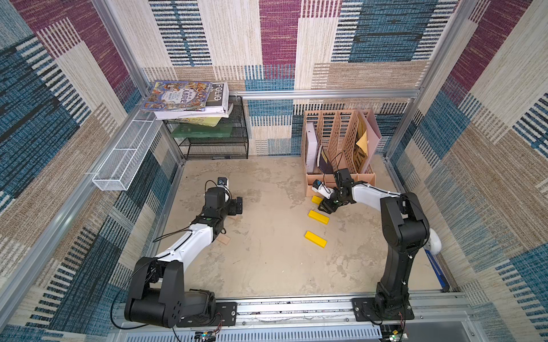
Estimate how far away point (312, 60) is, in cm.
85.8
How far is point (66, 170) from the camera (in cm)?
59.1
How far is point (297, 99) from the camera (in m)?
1.008
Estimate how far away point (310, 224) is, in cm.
96.8
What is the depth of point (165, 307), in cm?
41.7
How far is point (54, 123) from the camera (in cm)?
55.6
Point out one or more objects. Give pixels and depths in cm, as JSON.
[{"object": "yellow paper in organizer", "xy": [362, 142], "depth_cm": 92.3}, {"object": "green folder on shelf", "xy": [220, 130], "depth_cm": 102.0}, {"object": "dark notebook in organizer", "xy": [326, 165], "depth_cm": 109.9}, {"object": "colourful picture book", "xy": [163, 96], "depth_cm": 83.0}, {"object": "black wire shelf rack", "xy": [236, 146], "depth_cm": 121.2}, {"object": "black and white Folio book", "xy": [217, 105], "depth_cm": 81.0}]
